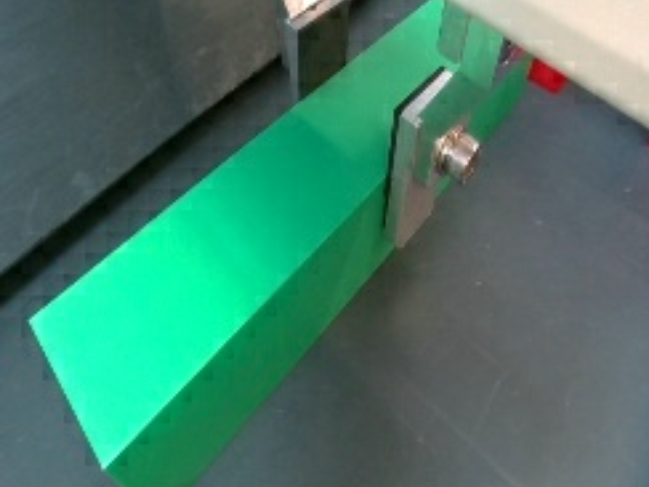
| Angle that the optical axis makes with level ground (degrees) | 50 deg |
